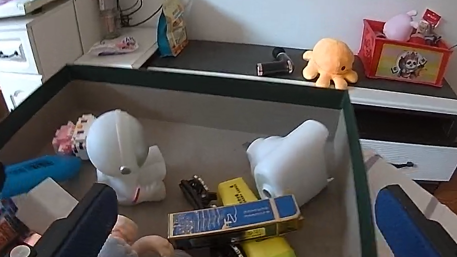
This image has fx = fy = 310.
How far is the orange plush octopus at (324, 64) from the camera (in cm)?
106.8
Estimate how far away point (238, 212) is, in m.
0.177
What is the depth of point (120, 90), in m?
0.286
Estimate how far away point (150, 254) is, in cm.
14.8
